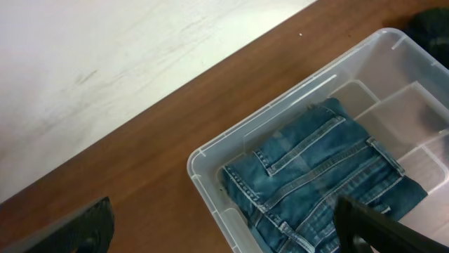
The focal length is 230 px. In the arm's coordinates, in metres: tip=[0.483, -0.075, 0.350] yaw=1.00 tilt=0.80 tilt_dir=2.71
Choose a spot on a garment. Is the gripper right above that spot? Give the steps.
Garment: pixel (320, 161)
Where the gripper would land: (248, 206)
Error right in the picture ~ 0.110 m
Error up in the picture ~ 0.064 m
Picture right, in the arm's axes = (cos(yaw), sin(yaw)) = (cos(1.00), sin(1.00)) = (0.540, 0.841)
Picture up, in the arm's axes = (-sin(yaw), cos(yaw)) = (-0.841, 0.540)
Move = error right * picture right + error up * picture up = 0.110 * (0.540, 0.841) + 0.064 * (-0.841, 0.540) = (0.006, 0.127) m
Target = tip + move = (0.483, -0.075) + (0.006, 0.127) = (0.489, 0.052) m
Distance to move = sqrt(0.006**2 + 0.127**2) = 0.127 m
Lined up (within 0.02 m)? 0.127 >= 0.02, so no
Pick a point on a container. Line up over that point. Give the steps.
Container: pixel (386, 79)
Where the gripper would land: (248, 206)
Error right in the picture ~ 0.253 m
Error up in the picture ~ 0.216 m
Picture right, in the arm's axes = (cos(yaw), sin(yaw)) = (cos(1.00), sin(1.00)) = (0.540, 0.841)
Picture up, in the arm's axes = (-sin(yaw), cos(yaw)) = (-0.841, 0.540)
Move = error right * picture right + error up * picture up = 0.253 * (0.540, 0.841) + 0.216 * (-0.841, 0.540) = (-0.045, 0.329) m
Target = tip + move = (0.483, -0.075) + (-0.045, 0.329) = (0.438, 0.254) m
Distance to move = sqrt((-0.045)**2 + 0.329**2) = 0.332 m
Lined up before the move (within 0.02 m)? 0.332 >= 0.02, so no
